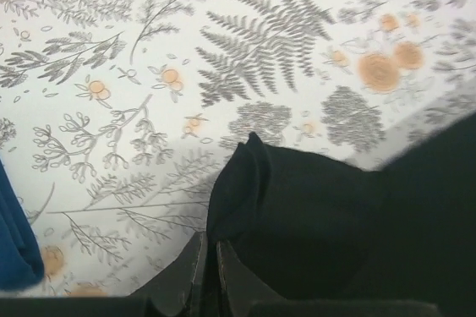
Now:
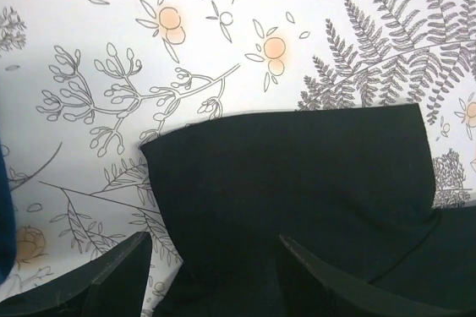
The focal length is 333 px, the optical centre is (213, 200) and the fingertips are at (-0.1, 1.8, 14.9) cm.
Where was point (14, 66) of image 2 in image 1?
[13, 148]
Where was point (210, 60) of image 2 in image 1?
[131, 98]
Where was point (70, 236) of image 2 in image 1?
[79, 244]
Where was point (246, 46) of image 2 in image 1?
[150, 82]
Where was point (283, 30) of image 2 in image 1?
[171, 64]
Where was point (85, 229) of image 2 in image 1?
[88, 235]
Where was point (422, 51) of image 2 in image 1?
[273, 38]
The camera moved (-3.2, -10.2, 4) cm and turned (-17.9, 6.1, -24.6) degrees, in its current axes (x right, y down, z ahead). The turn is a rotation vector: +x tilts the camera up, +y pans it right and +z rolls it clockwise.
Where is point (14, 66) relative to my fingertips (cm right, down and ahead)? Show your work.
In image 1: (13, 148)
Lens distortion: small
Without the rotation = (13, 148) rotated by (17.9, -6.1, 24.6) degrees = (1, -86)
Parallax in y = -86 − 66 = -152 px
Pixels from centre = -86 − 200 = -286 px
Depth = (focal length × move down − pixels from centre × move ahead) ÷ parallax = (333 × (-10.2) − (-286) × 4) ÷ (-152) = (-3396.6 − (-1144)) ÷ (-152) = -2252.6 ÷ (-152) = 14.8 cm
Right of the camera = (x − centre x) × depth ÷ focal length = (14 − 213) × 14.8 ÷ 333 = -8.8 cm
Down from the camera = (y − centre y) × depth ÷ focal length = (66 − 200) × 14.8 ÷ 333 = -6.0 cm
From the fingertips = (right, down, depth) − fingertips = (-8.8, -6.0, 14.8) − (-0.1, 1.8, 14.9) = (-8.7, -7.8, -0.1) cm
Is that point where the fingertips would close? no
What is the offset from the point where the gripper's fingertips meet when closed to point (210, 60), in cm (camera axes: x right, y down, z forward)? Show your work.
In image 1: (131, 98)
Lens distortion: small
Without the rotation = (131, 98) rotated by (17.9, -6.1, 24.6) degrees = (161, -76)
Parallax in y = -76 − 60 = -136 px
Pixels from centre = -76 − 200 = -276 px
Depth = (focal length × move down − pixels from centre × move ahead) ÷ parallax = (333 × (-10.2) − (-276) × 4) ÷ (-136) = (-3396.6 − (-1104)) ÷ (-136) = -2292.6 ÷ (-136) = 16.9 cm
Right of the camera = (x − centre x) × depth ÷ focal length = (210 − 213) × 16.9 ÷ 333 = -0.2 cm
Down from the camera = (y − centre y) × depth ÷ focal length = (60 − 200) × 16.9 ÷ 333 = -7.1 cm
From the fingertips = (right, down, depth) − fingertips = (-0.2, -7.1, 16.9) − (-0.1, 1.8, 14.9) = (-0.1, -8.9, 2.0) cm
Is that point where the fingertips would close? no
